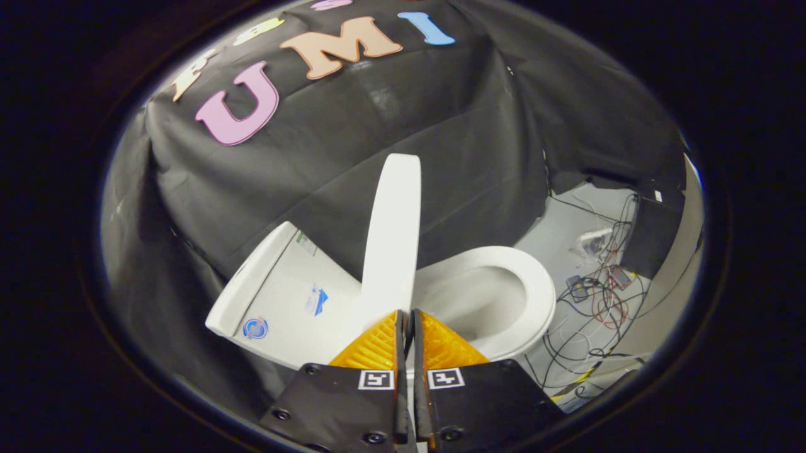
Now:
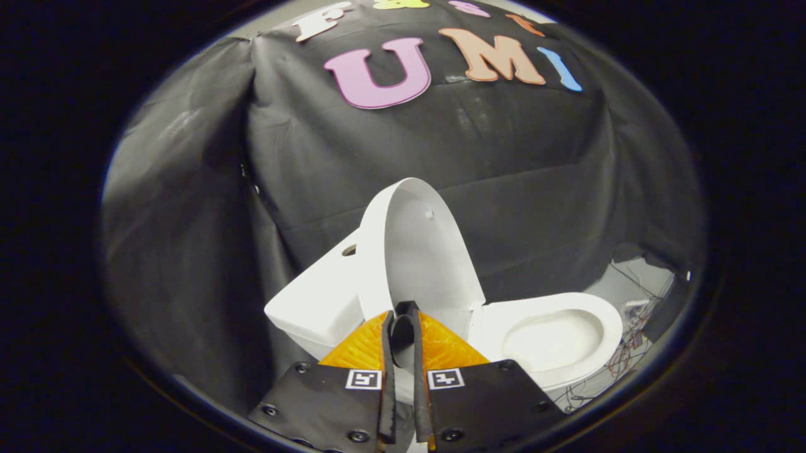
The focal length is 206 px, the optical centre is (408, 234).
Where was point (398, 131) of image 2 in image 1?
[268, 152]
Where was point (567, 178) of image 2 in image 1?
[455, 132]
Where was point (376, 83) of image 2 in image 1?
[237, 118]
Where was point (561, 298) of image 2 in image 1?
[475, 255]
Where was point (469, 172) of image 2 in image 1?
[340, 164]
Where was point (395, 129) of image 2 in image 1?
[265, 151]
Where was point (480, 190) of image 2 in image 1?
[358, 176]
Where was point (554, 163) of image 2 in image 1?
[433, 122]
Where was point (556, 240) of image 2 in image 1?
[468, 197]
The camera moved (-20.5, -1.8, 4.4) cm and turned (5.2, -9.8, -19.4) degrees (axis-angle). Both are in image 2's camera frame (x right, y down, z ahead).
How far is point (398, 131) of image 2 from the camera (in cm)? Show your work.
Same point in image 1: (268, 152)
Lens distortion: too large to triangulate
Depth ≈ 51.8 cm
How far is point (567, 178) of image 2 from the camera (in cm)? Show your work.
Same point in image 1: (455, 132)
Lens distortion: too large to triangulate
Depth ≈ 57.9 cm
